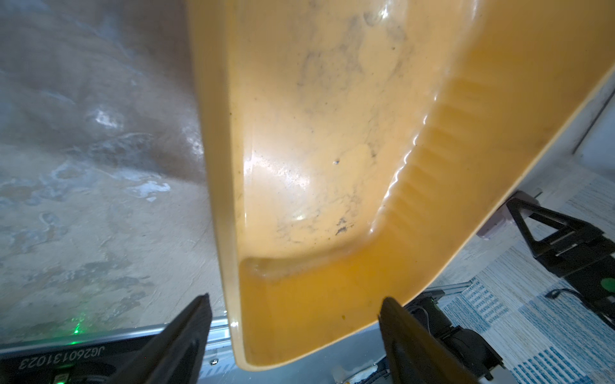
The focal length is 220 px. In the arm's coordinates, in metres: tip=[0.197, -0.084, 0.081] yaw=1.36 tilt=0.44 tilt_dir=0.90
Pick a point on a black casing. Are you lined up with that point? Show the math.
Black casing: at (50, 360)
Going straight down, the gripper lands at: (261, 207)
Error right in the image: about -0.160 m
Error up in the image: about -0.082 m
Image right, in the arm's axes = (cos(yaw), sin(yaw)) = (cos(1.36), sin(1.36)) = (0.209, 0.978)
Image up, in the arm's axes = (-sin(yaw), cos(yaw)) = (-0.978, 0.209)
Move = error right * image right + error up * image up = -0.160 * (0.209, 0.978) + (-0.082) * (-0.978, 0.209) = (0.047, -0.174) m
Target = tip + move = (0.197, -0.084) + (0.047, -0.174) = (0.244, -0.258) m
Length of the move = sqrt(0.047^2 + (-0.174)^2) = 0.180 m
Lined up (within 0.02 m)? 0.180 >= 0.02, so no
